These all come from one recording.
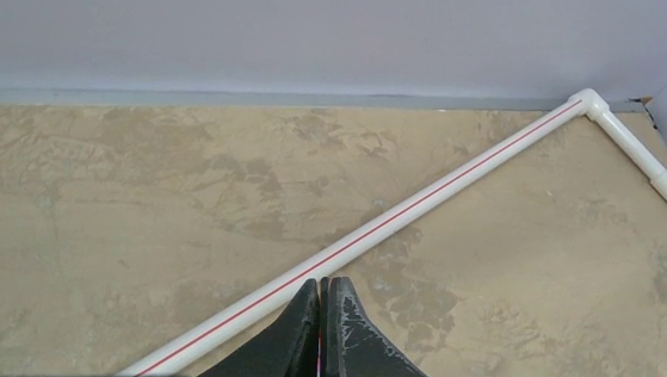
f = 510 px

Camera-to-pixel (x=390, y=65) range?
Roughly 0.660 m
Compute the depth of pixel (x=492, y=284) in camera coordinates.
Roughly 0.581 m
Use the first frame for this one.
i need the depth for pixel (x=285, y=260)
Roughly 0.527 m
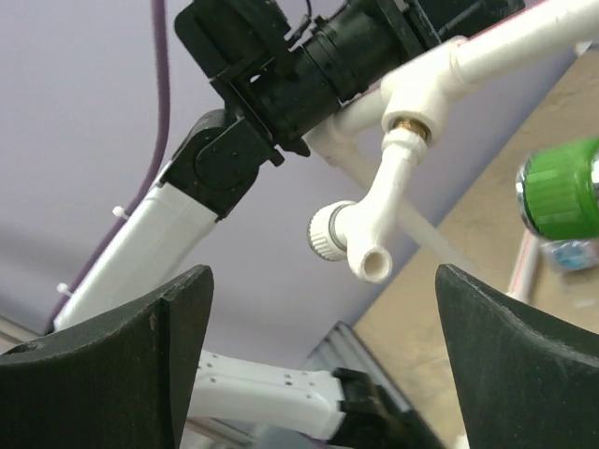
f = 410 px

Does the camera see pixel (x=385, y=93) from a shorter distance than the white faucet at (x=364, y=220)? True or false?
False
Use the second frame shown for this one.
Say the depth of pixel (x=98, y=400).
Roughly 0.078 m
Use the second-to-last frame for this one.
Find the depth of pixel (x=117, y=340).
Roughly 0.444 m
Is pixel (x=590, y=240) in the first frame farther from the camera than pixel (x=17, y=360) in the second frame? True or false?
True
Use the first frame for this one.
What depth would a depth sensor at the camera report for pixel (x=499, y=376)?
Roughly 0.524 m
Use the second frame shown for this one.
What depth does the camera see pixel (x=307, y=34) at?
Roughly 0.312 m
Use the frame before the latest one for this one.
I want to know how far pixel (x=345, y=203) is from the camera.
Roughly 0.583 m
